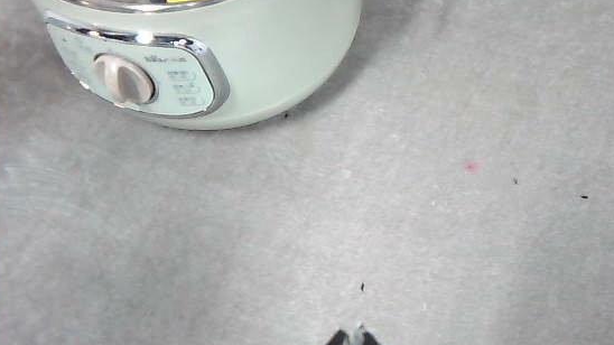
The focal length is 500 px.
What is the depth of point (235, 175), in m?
0.407
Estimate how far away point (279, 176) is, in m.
0.406
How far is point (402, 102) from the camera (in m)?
0.431
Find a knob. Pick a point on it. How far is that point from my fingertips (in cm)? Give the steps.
Where the fingertips would meet: pixel (356, 342), depth: about 13.4 cm
Knob: pixel (128, 83), depth: about 33.7 cm
Ahead = object depth - fingertip depth = 33.7 - 13.4 = 20.3 cm
Right of the fingertips: about -15.2 cm
Down from the fingertips: about -13.3 cm
Straight-line distance = sqrt(ahead^2 + right^2 + down^2) = sqrt(20.3^2 + (-15.2)^2 + (-13.3)^2) = 28.6 cm
